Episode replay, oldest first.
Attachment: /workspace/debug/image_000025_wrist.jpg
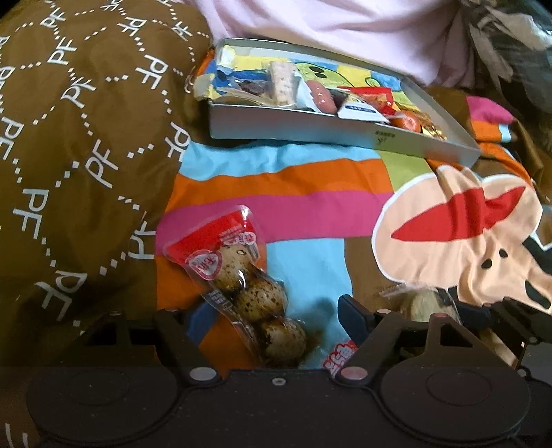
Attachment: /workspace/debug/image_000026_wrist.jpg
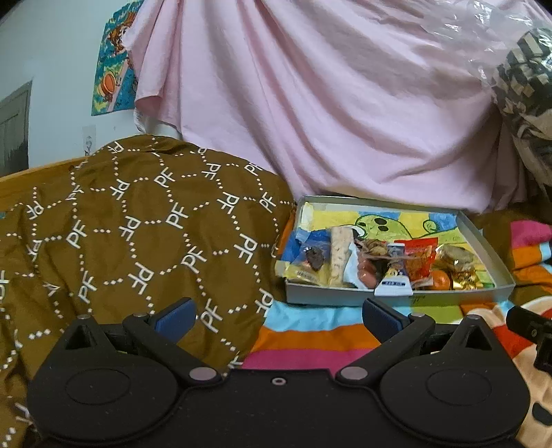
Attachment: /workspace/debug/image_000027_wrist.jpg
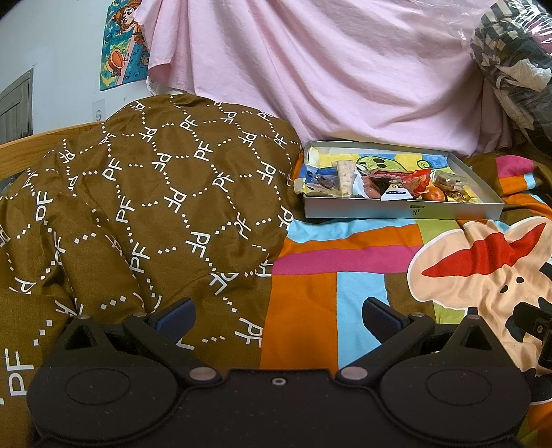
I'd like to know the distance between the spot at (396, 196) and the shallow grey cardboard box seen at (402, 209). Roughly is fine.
3 centimetres.
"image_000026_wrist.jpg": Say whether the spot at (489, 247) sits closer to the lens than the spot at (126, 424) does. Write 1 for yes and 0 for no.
0
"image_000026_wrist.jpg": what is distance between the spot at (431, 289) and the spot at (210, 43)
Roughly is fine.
59 centimetres.
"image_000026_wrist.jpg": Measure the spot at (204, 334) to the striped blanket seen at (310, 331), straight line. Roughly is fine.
13 centimetres.
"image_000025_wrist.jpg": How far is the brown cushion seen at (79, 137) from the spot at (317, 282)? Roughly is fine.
19 centimetres.
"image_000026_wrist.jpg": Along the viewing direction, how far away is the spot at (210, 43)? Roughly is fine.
41 centimetres.
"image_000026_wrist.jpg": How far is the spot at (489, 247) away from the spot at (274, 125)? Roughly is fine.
45 centimetres.
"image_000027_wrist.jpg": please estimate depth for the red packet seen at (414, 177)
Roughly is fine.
40 centimetres.
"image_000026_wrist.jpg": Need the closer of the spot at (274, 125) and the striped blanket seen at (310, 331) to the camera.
The striped blanket seen at (310, 331).
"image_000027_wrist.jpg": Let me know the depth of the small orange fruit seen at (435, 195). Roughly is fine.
33 centimetres.
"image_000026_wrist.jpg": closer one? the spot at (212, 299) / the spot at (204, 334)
The spot at (204, 334).
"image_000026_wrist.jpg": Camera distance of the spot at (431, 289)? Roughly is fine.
28 centimetres.
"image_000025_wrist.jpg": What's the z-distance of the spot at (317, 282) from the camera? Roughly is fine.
17 centimetres.
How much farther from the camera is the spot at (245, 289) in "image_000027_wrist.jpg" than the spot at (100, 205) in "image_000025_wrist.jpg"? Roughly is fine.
13 centimetres.
